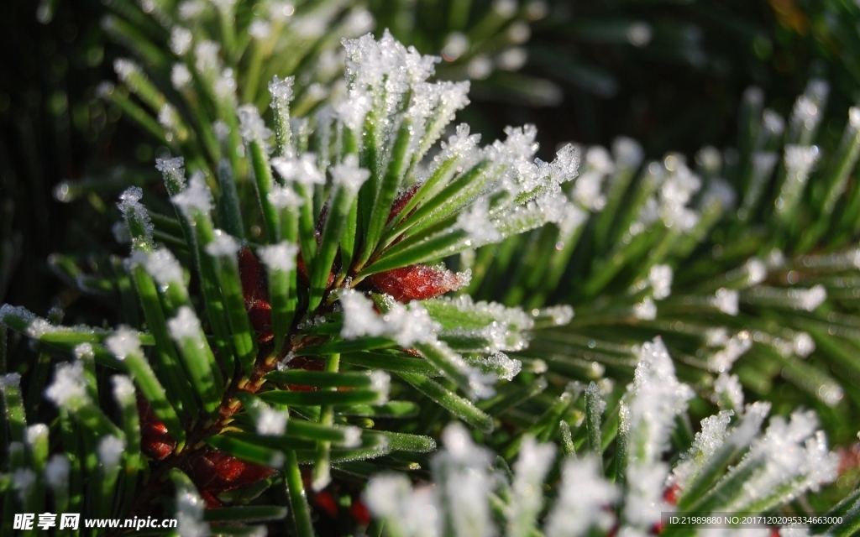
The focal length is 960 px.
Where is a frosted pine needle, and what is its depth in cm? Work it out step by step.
Pixel: (702, 448)
Opposite edges: (675, 484), (729, 409)
Span in pixels = √((729 − 675)² + (484 − 409)²) = 92 px
Physical span ≈ 1.1 cm
Distance from the camera = focal length × physical span ÷ span in pixels = 960 × 1.1 ÷ 92 = 11.5 cm
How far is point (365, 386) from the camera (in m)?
0.10
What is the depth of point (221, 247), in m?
0.11
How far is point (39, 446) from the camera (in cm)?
10.8
